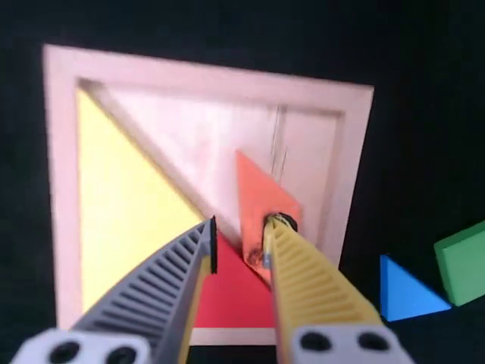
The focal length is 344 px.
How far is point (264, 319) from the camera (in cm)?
15.9
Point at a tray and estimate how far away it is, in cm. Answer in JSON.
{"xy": [205, 75], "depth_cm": 12.8}
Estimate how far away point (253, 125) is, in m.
0.136
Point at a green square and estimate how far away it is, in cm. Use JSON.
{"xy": [462, 262], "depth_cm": 16.3}
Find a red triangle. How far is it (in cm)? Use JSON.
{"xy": [235, 296], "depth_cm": 15.4}
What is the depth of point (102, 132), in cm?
13.0
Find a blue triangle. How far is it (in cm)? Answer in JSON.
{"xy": [406, 292], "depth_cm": 16.4}
